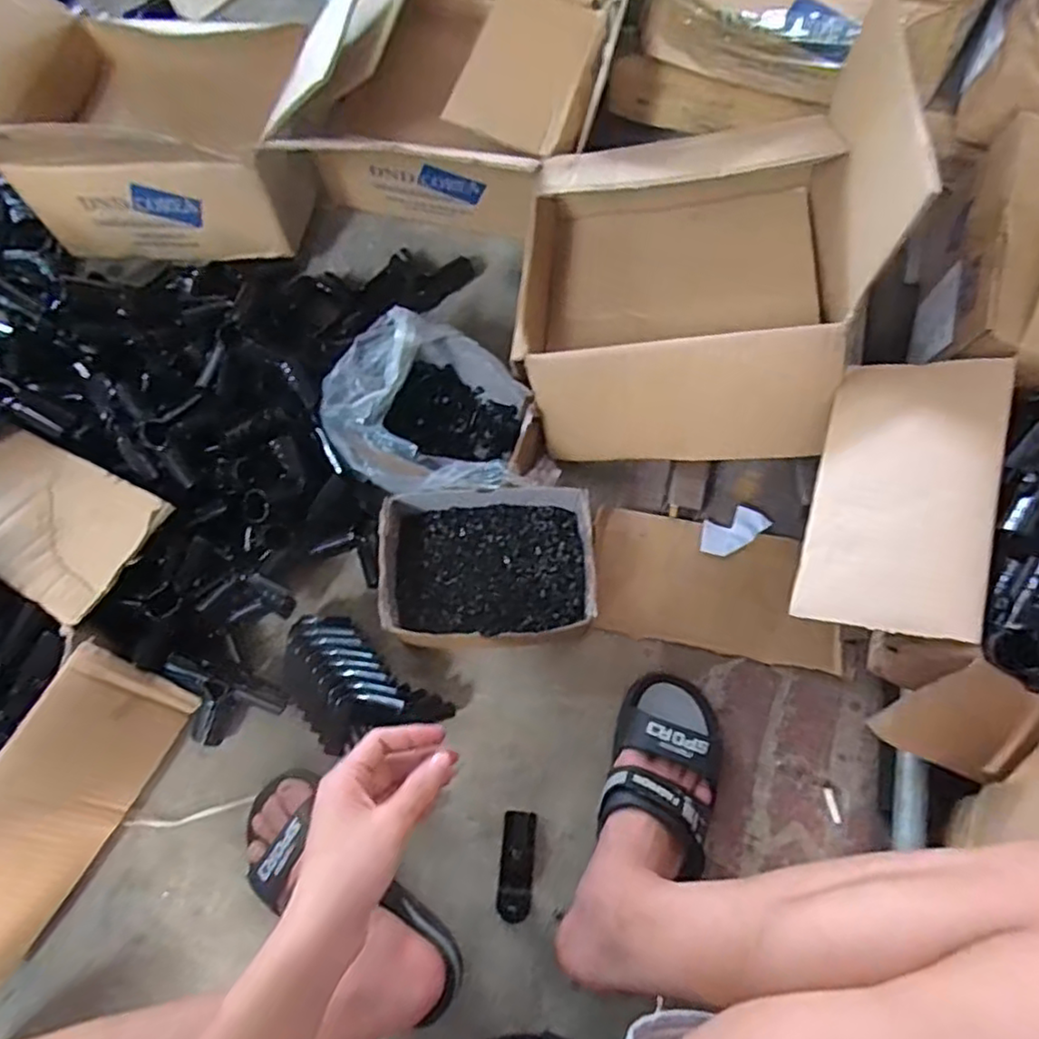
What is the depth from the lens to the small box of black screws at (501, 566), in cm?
68.6
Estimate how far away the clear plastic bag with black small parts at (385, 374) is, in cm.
73.2
